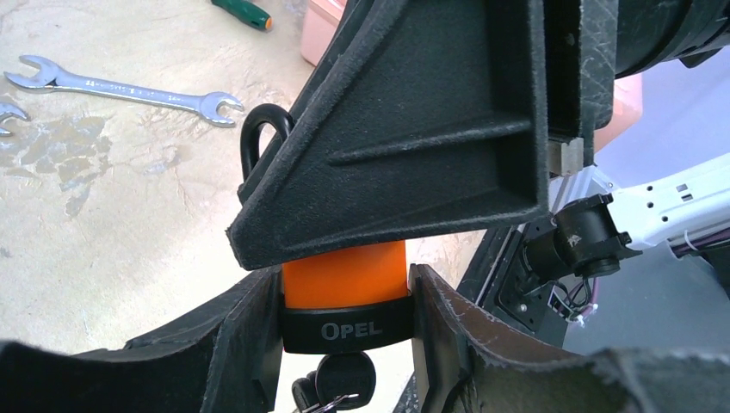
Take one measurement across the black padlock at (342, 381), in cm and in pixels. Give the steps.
Physical size ≈ 2.1 cm
Edges: (315, 385), (376, 378)
Size in the image = √((376 - 315)² + (385 - 378)²) = 61 px
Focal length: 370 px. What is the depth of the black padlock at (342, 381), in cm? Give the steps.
Depth = focal length · physical size / size in the image = 370 · 2.1 / 61 = 12.7 cm
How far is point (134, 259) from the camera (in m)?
0.349
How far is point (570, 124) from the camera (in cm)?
9.3
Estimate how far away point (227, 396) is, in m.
0.085
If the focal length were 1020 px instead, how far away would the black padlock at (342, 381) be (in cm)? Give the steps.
Depth = focal length · physical size / size in the image = 1020 · 2.1 / 61 = 35.1 cm
